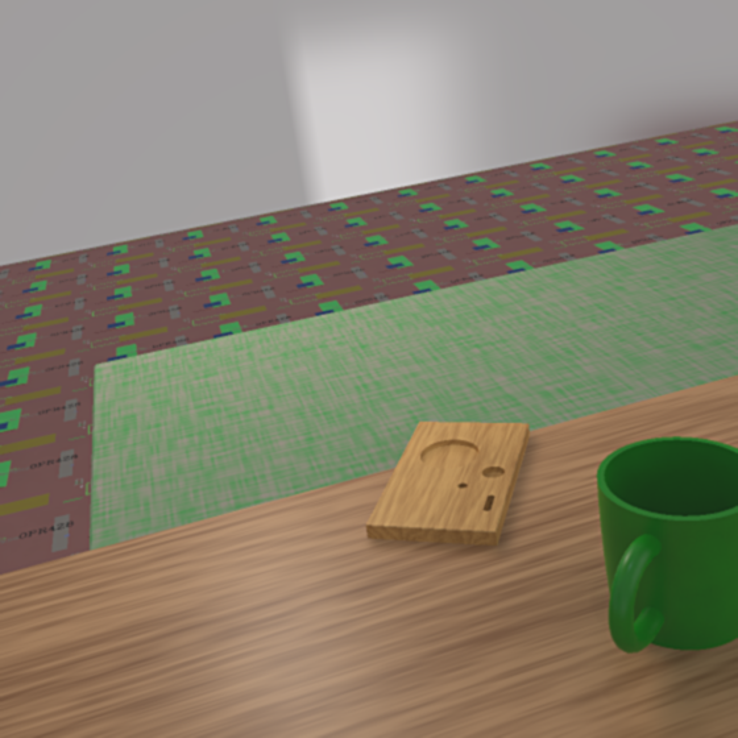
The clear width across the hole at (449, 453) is 3.6 centimetres.
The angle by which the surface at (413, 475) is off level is 0°.
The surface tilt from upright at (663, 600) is 4°.
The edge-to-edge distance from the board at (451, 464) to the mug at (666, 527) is 6.8 centimetres.
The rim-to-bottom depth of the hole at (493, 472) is 0.4 centimetres.
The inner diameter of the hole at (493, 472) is 1.3 centimetres.
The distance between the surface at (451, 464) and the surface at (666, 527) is 20.5 centimetres.
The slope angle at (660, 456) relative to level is 89°.
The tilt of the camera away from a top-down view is 67°.
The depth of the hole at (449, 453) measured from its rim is 0.4 centimetres.
